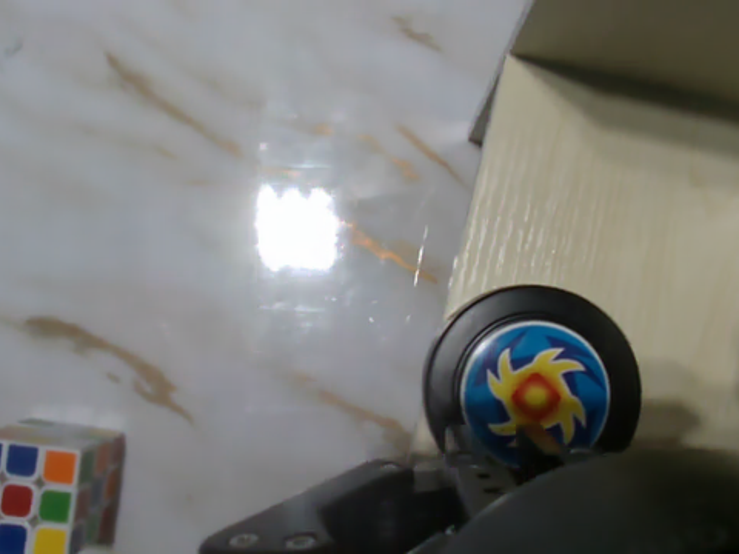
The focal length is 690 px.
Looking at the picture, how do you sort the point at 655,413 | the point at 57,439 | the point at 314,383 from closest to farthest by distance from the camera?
the point at 655,413 → the point at 57,439 → the point at 314,383

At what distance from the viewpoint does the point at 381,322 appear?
0.397m

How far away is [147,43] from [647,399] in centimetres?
32.7

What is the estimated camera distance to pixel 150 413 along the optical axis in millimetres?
395

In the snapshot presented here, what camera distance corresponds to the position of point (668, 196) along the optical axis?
0.265 meters

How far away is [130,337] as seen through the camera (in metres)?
0.397

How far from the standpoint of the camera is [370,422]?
394 mm

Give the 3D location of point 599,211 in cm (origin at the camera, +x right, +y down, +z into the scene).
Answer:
(8.8, -2.5, 26.5)

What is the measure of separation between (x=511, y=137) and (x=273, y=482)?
9.35 inches

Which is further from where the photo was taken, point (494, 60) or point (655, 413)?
point (494, 60)

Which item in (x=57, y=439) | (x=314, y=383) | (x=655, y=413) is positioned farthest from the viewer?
(x=314, y=383)

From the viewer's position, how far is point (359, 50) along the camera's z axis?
0.404 m

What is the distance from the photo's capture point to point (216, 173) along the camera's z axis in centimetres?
40.1

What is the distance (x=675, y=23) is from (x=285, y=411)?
0.905 ft

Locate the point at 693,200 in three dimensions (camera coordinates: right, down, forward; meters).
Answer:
(0.123, -0.029, 0.265)

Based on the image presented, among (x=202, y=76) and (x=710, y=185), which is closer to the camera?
(x=710, y=185)

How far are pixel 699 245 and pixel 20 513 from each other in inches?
12.88

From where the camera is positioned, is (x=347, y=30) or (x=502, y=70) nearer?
(x=502, y=70)

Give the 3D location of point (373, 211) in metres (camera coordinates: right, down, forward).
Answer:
(0.002, -0.038, 0.400)

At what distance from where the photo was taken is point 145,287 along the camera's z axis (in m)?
0.398

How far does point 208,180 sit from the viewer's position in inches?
15.78

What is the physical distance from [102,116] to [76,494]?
208 millimetres

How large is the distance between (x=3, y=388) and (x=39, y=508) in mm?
89
